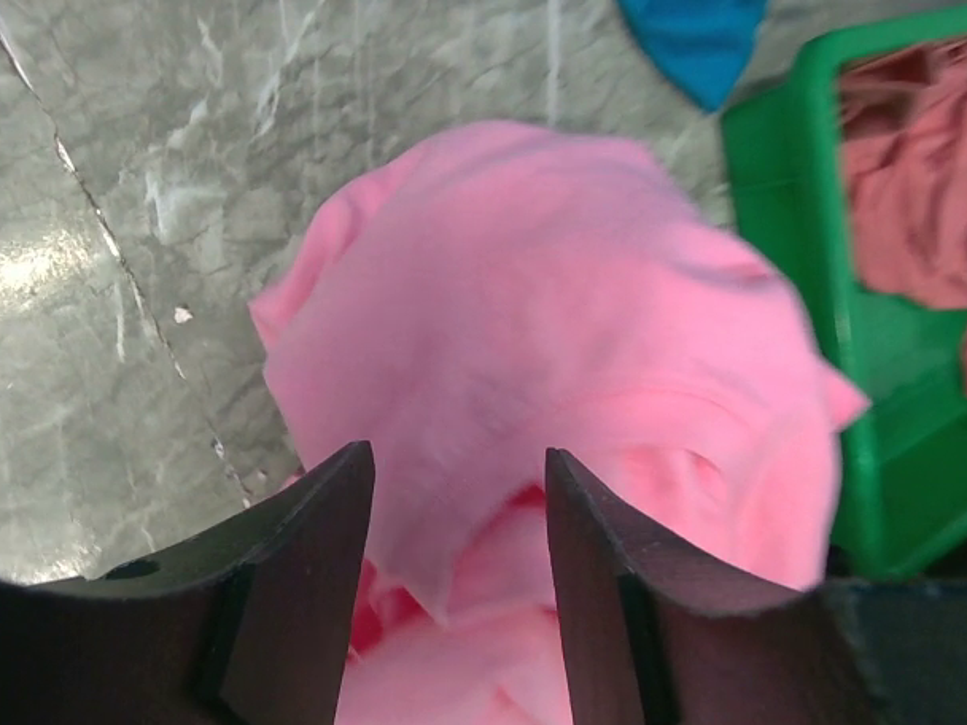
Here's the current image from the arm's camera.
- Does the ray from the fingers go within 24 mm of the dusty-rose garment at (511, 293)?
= Yes
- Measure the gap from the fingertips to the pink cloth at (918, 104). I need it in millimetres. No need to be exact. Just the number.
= 236
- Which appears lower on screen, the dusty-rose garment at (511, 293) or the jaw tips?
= The jaw tips
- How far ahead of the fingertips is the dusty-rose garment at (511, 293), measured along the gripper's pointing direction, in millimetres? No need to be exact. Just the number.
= 59
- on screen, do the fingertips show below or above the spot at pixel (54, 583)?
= Above
